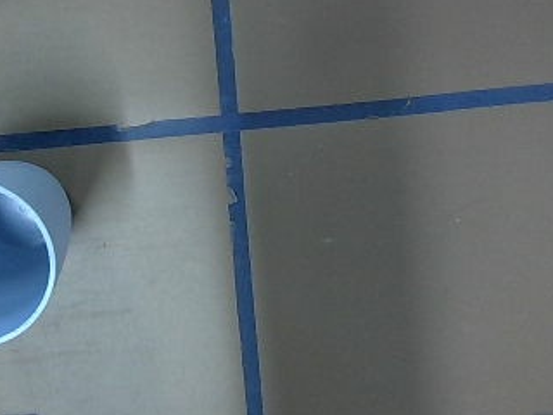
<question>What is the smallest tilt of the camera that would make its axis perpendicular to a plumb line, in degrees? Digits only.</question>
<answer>75</answer>
